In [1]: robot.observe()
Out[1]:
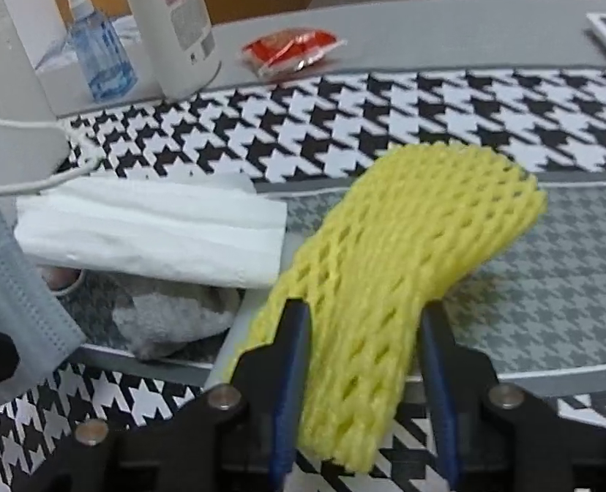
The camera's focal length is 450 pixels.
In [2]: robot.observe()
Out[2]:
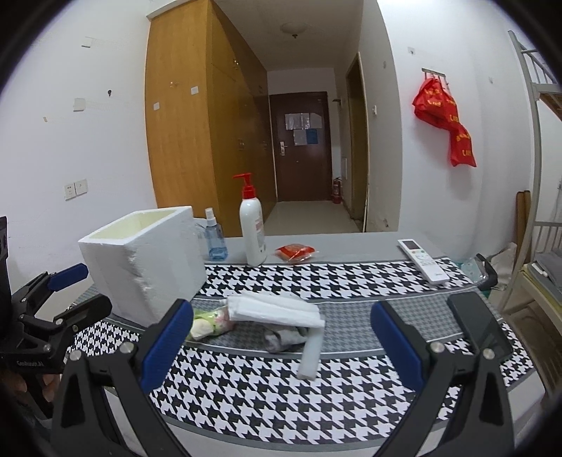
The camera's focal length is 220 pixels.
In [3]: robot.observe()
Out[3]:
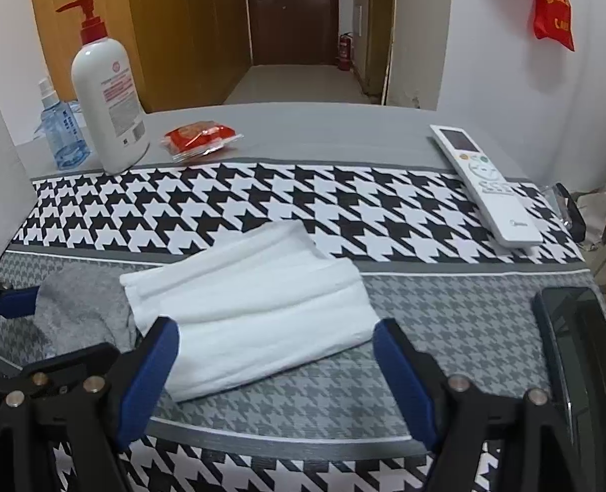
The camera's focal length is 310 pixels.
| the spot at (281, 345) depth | 0.15 meters |
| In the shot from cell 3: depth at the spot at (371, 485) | 0.11 meters |
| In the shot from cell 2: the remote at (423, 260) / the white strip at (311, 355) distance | 0.32 meters |
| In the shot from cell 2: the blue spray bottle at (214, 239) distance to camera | 0.50 meters |
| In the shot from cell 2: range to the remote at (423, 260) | 0.39 meters |
